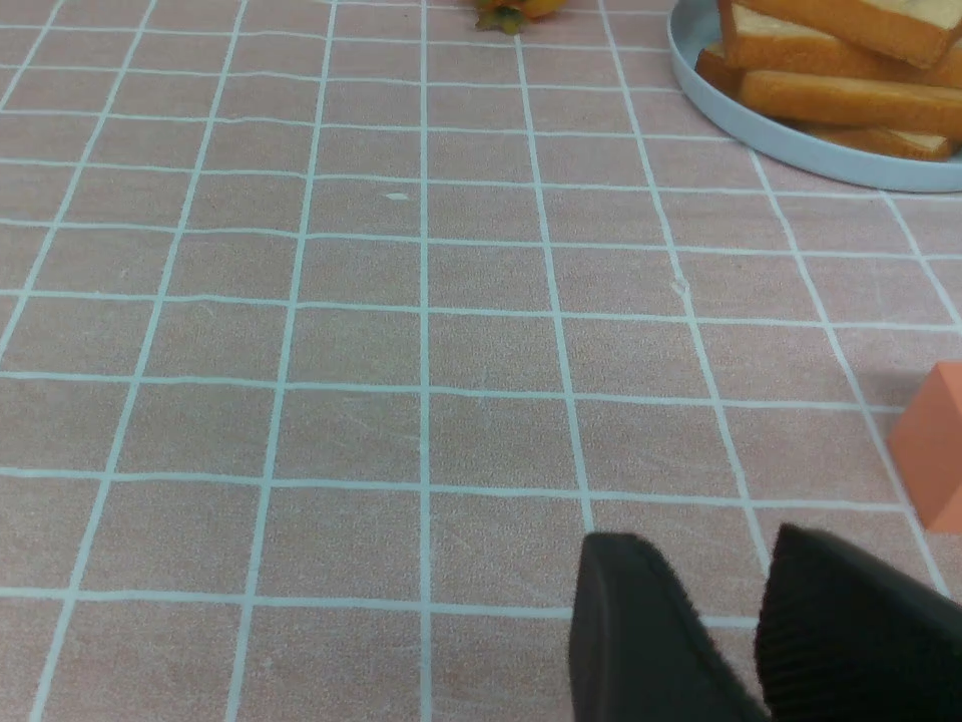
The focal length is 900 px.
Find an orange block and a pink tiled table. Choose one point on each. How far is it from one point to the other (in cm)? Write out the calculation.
Orange block: at (951, 452), depth: about 26.0 cm
Pink tiled table: at (273, 332), depth: about 32.1 cm
Difference across the image: about 20.3 cm
Depth difference = 32.1 - 26.0 = 6.1 cm
Total distance = sqrt(difference across the image^2 + depth difference^2) = sqrt(20.3^2 + 6.1^2) = 21.2 cm
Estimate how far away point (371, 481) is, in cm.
27.8
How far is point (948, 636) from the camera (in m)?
0.09
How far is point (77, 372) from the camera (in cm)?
30.6
